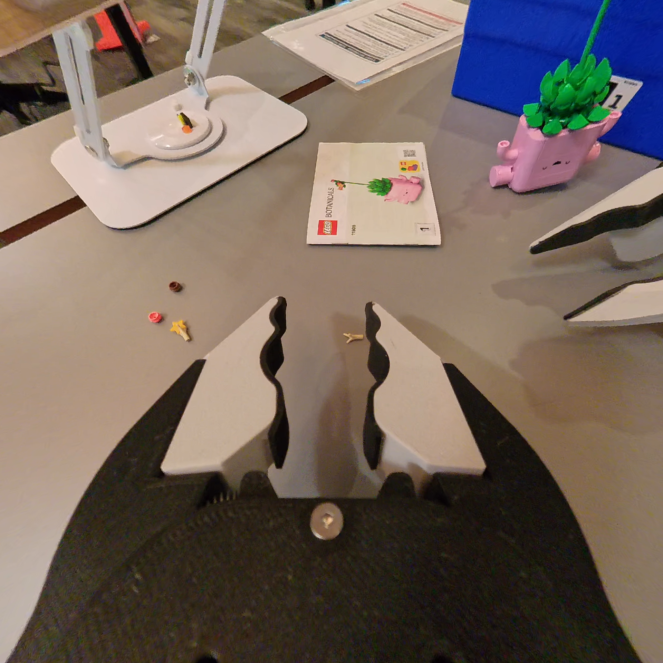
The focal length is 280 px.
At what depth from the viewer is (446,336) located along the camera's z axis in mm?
183

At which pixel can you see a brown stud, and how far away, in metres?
(176, 285), 0.205 metres

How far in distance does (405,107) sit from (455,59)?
5.01 inches

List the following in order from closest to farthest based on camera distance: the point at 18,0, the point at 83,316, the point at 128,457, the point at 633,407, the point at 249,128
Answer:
the point at 128,457
the point at 18,0
the point at 633,407
the point at 83,316
the point at 249,128

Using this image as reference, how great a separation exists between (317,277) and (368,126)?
200 millimetres

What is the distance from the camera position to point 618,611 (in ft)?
0.399

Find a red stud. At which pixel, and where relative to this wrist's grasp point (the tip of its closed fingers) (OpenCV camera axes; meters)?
[154, 317], offset (-0.122, 0.005, 0.040)

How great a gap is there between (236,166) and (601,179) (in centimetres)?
32.7

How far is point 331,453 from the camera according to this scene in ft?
0.506

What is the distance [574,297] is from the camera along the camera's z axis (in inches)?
7.59

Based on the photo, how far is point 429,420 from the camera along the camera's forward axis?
0.073m

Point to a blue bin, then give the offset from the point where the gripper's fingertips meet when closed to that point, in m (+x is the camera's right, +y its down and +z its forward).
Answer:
[537,43], offset (0.178, -0.234, 0.088)

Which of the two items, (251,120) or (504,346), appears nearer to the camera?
(504,346)

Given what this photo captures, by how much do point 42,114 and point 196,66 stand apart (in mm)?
2147

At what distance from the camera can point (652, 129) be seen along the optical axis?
0.785ft

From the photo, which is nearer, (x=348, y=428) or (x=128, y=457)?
(x=128, y=457)

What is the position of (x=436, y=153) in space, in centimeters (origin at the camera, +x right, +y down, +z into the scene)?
(10.1, -17.2, 26.8)

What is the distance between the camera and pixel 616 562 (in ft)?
0.423

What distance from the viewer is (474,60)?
0.906 feet

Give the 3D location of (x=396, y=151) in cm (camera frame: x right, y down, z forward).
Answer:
(6.2, -17.4, 26.9)

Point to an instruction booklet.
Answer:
(374, 196)
